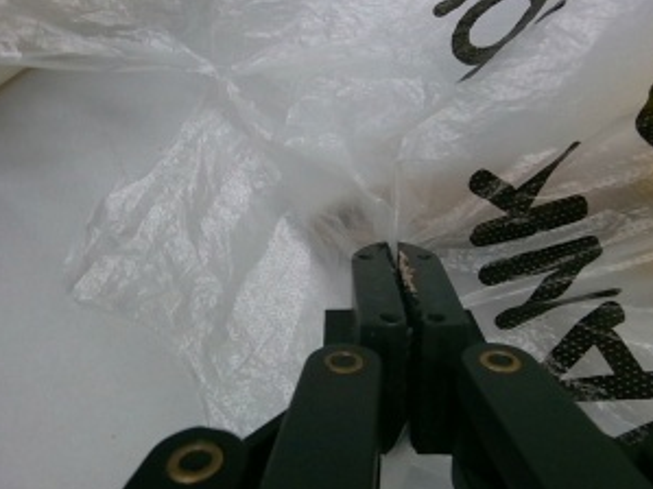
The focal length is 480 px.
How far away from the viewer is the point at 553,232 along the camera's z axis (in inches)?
4.32

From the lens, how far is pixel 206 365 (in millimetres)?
119

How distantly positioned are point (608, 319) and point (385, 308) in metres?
0.05

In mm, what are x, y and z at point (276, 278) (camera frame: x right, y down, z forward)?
(-13, 9, 128)

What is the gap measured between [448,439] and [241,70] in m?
0.15

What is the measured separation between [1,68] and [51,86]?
2.1 centimetres

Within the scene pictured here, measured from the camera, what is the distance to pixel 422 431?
76mm

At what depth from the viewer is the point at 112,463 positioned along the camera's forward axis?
0.13m

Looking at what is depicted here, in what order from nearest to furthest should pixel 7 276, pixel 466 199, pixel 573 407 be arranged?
pixel 573 407 → pixel 466 199 → pixel 7 276

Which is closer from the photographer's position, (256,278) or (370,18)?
(256,278)

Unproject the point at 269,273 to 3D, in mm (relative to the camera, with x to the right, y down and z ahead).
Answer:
(-15, 8, 130)

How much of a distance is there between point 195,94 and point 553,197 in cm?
13.3

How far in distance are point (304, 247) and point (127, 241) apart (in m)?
0.07

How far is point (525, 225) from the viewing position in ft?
0.37

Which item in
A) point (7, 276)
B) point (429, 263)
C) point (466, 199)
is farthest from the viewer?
point (7, 276)

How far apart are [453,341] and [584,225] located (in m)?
0.06

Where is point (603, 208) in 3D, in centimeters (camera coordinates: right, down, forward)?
(6.5, -0.8, 10.9)

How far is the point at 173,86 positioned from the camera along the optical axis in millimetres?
186

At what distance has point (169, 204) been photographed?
0.522 ft

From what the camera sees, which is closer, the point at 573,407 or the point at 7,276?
the point at 573,407

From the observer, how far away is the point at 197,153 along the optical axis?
0.17 metres

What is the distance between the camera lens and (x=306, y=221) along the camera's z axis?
139mm

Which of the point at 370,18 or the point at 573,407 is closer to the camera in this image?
the point at 573,407
